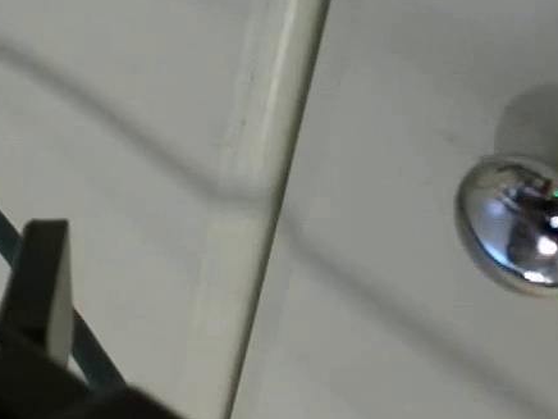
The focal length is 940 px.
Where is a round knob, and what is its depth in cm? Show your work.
Location: (518, 206)
Edges: (508, 286), (526, 157)
Apparent size = √((526 − 508)² + (286 − 157)²) = 130 px
Actual size ≈ 2.8 cm
Depth = focal length × actual size ÷ apparent size = 940 × 2.8 ÷ 130 = 20.2 cm
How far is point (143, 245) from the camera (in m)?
0.323
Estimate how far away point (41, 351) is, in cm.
11.5
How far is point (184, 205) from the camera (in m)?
0.299
